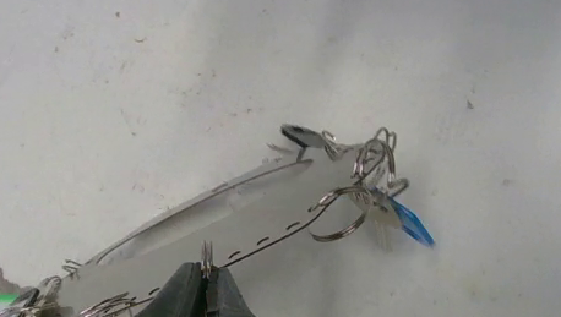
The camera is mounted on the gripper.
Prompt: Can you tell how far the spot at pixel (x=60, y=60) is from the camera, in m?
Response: 0.33m.

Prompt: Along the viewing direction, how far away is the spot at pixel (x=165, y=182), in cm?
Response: About 28cm from the camera.

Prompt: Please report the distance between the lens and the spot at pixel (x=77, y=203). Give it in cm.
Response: It's about 29cm away.

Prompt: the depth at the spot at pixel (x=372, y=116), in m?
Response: Close to 0.28m.

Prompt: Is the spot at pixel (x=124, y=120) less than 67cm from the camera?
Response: yep

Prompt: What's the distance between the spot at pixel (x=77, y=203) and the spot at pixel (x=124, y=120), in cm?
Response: Around 6cm, point to point.

